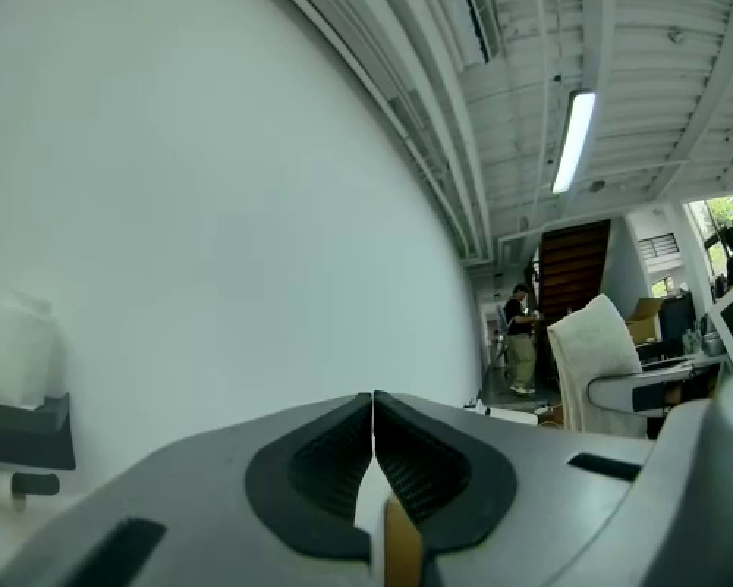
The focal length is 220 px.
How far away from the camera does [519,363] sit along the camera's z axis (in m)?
2.957

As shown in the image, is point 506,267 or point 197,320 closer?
point 197,320

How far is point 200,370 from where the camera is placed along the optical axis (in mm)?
278

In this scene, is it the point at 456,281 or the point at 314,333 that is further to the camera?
the point at 456,281

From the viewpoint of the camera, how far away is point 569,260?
9.804 feet

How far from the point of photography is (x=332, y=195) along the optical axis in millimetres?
638

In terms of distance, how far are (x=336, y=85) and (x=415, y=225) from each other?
90.5cm

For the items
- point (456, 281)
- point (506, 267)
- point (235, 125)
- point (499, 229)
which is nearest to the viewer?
point (235, 125)

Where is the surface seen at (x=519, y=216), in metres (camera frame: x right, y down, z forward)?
(2.171, -1.071, 2.684)

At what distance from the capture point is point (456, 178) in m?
1.615

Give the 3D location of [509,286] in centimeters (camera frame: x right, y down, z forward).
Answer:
(283.0, -11.2, 397.7)

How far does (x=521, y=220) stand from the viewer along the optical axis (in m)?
2.777

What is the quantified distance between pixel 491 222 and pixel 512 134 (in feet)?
5.062

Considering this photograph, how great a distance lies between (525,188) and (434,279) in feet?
6.147

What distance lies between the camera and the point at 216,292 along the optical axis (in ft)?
1.046

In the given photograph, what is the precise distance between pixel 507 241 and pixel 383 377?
10.811 ft

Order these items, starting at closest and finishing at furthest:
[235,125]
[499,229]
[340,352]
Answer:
[235,125] → [340,352] → [499,229]

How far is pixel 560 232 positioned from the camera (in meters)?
2.817

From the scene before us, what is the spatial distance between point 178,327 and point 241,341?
0.107m

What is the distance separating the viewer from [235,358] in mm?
331

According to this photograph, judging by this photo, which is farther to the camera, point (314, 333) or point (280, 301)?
point (314, 333)

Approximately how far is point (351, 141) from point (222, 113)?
22.99 inches

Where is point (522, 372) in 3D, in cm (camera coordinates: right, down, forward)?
(238.2, 121.7, 291.9)
